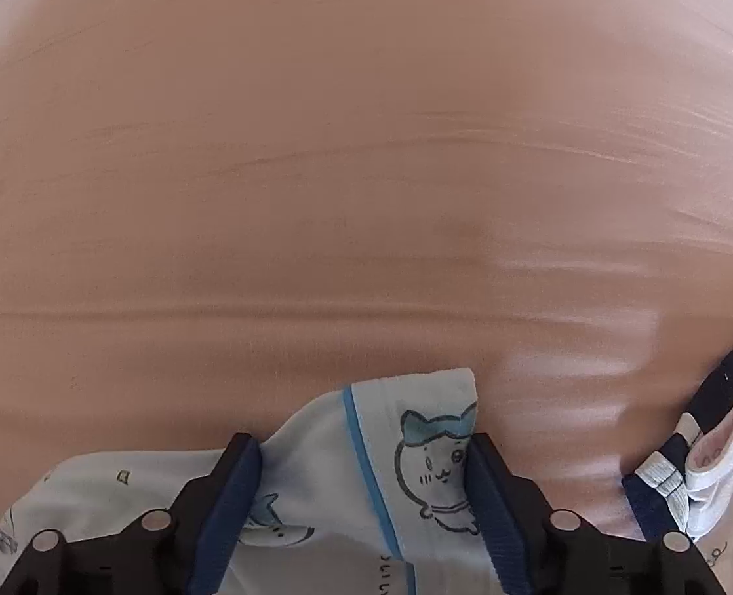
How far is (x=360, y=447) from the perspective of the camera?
0.302ft

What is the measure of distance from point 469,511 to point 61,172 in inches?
8.22

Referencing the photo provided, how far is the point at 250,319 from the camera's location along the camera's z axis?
120 millimetres

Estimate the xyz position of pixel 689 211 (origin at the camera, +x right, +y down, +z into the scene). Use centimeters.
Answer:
(13.5, -4.0, 12.7)

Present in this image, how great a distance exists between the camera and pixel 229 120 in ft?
0.461

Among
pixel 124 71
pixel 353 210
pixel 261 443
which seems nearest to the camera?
pixel 261 443

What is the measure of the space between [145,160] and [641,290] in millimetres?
193

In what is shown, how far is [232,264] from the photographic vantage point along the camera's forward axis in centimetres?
12.4

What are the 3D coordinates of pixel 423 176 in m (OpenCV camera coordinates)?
(0.019, -0.041, 0.131)

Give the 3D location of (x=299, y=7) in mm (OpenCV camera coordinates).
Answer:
(-32, -144, 160)

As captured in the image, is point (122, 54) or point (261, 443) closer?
point (261, 443)

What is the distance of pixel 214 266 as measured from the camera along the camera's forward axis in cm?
12.5

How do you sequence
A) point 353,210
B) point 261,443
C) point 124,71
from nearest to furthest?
1. point 261,443
2. point 353,210
3. point 124,71

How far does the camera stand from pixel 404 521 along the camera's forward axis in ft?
0.291

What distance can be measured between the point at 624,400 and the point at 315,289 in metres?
0.106

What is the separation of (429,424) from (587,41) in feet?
0.654

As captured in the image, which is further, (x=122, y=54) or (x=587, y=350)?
(x=122, y=54)

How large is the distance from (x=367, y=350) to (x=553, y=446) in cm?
6.4

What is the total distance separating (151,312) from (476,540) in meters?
0.121

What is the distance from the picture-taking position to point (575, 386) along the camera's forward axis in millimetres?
111

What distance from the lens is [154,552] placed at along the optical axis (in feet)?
0.187

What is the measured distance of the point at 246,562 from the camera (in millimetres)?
92

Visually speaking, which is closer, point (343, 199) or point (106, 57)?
point (343, 199)
